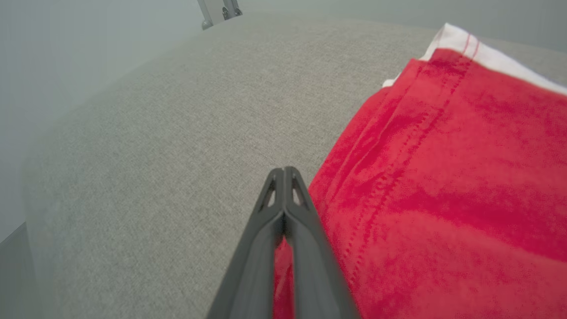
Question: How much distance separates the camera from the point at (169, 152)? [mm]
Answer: 216 mm

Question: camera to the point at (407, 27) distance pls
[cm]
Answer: 28.7 cm

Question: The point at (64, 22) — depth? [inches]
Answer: 20.7 in

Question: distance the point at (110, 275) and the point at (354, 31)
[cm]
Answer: 34.4 cm

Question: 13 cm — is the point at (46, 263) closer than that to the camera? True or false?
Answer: false

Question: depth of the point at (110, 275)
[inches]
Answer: 6.4 in

